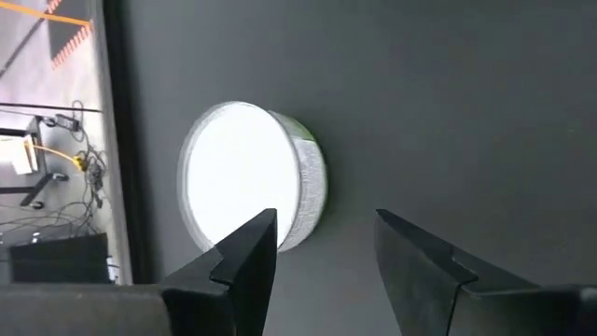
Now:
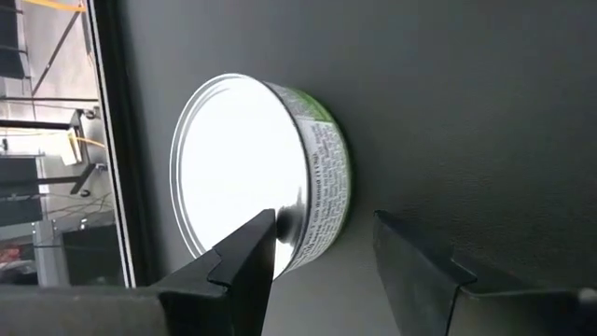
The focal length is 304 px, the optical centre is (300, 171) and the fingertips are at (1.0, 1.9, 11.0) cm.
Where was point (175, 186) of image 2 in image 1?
[182, 193]
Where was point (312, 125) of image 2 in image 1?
[300, 143]
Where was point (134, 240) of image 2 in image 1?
[133, 249]
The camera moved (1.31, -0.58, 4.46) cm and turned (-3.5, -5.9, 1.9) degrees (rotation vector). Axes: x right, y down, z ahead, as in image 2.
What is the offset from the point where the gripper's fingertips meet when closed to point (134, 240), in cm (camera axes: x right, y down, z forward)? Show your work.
In image 1: (133, 249)
Lens distortion: small
With the camera's turn undone = (133, 249) rotated by (3.5, 5.9, -1.9) degrees = (176, 231)
Disparity in x = 176 - 134 = 42 px
Pixels from centre = 176 - 300 = -124 px
Depth = (focal length * move right - pixels from centre * move ahead) / disparity = (304 * 1.31 - (-124) * 4.46) / 42 = (398.24 - (-553.04)) / 42 = 951.28 / 42 = 22.6 cm
Right of the camera ~ -12.5 cm
Down from the camera ~ 5.2 cm
From the fingertips = (right, down, depth) - fingertips = (-12.5, 5.2, 22.6) - (1.0, 1.9, 11.0) = (-13.5, 3.3, 11.6) cm
Between the fingers? no
